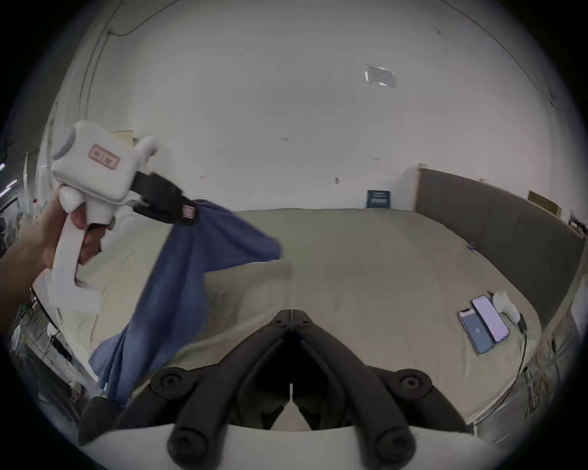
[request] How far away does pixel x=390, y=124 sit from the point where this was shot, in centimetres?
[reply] 89.7 centimetres
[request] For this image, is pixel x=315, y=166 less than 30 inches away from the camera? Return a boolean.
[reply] false
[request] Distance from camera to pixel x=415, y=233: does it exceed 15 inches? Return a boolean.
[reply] true
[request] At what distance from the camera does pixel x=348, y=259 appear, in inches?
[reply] 22.1 inches
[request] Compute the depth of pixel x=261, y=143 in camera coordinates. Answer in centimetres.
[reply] 101.6 centimetres
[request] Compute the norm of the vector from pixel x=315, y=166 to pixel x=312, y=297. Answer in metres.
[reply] 0.887 metres
